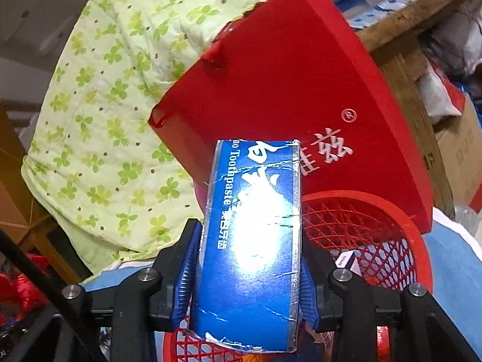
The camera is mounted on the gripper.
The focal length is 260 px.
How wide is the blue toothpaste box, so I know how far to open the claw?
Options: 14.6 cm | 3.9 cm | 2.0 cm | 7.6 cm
3.9 cm
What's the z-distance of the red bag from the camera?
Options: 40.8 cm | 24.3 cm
24.3 cm
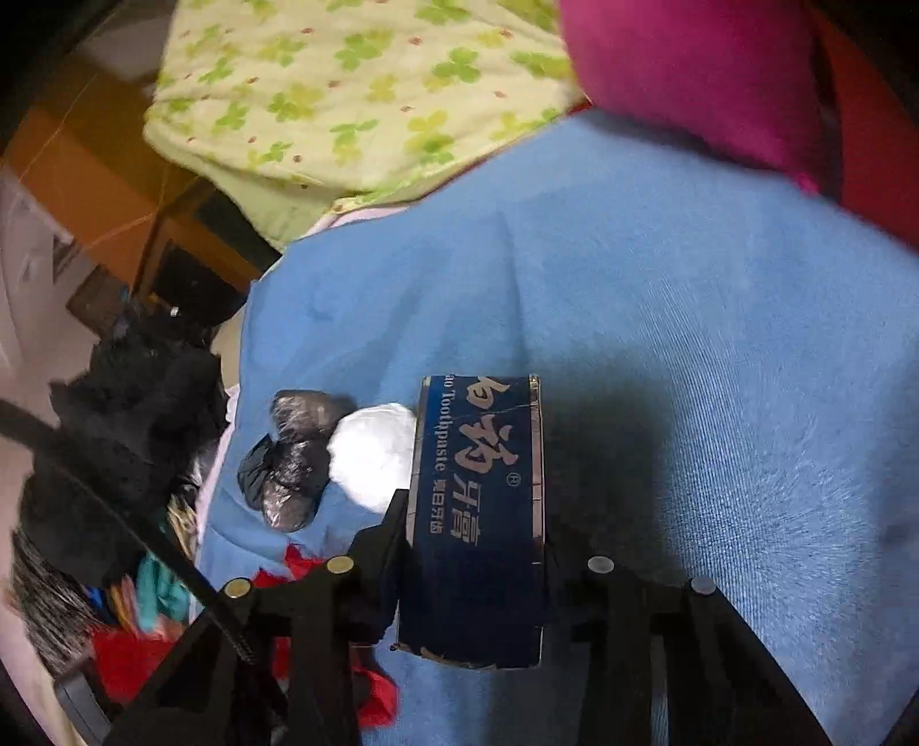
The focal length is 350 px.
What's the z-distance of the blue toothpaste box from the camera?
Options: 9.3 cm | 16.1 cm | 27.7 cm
9.3 cm
